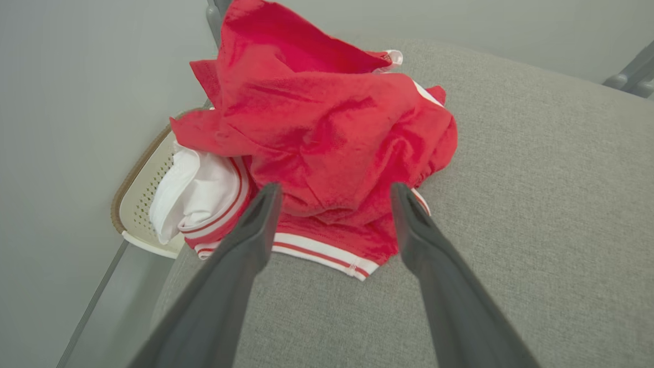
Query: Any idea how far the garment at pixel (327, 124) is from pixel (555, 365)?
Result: roughly 248mm
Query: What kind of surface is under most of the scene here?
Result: It looks like a plain grey, fabric-textured surface.
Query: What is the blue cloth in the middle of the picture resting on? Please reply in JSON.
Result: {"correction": "the cloth in the middle is red, not blue", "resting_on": "a grey surface"}
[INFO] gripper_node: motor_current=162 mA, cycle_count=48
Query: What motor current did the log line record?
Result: 162 mA
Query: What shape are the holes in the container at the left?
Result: Small and roundish
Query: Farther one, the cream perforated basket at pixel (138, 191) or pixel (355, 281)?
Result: the cream perforated basket at pixel (138, 191)
